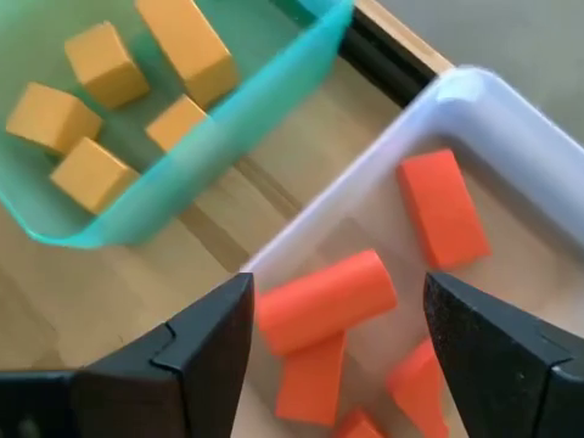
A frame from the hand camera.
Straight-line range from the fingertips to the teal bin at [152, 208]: 12.2cm.
